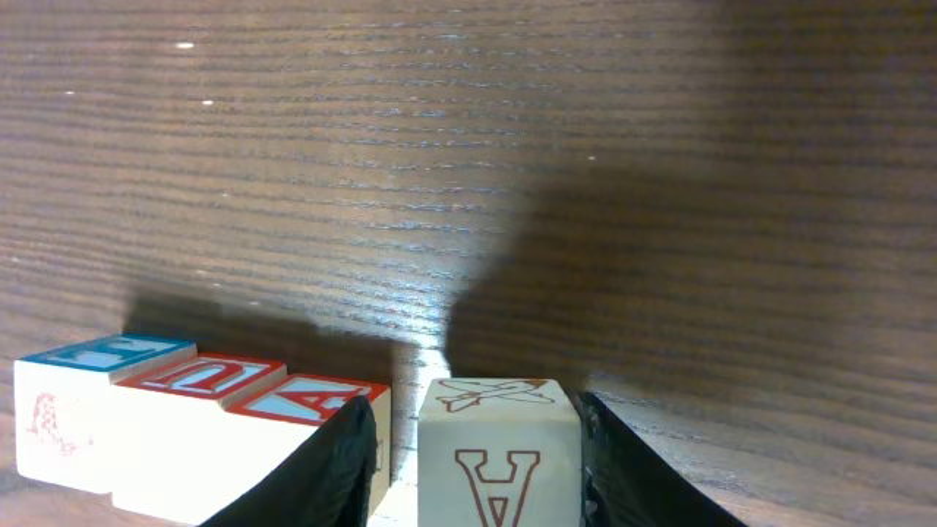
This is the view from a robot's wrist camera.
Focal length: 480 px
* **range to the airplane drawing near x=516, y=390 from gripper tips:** 15mm
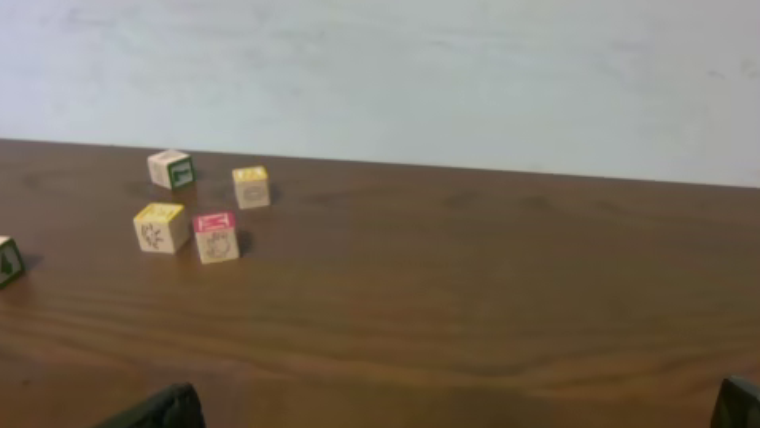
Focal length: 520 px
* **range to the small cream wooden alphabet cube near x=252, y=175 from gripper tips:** 445mm
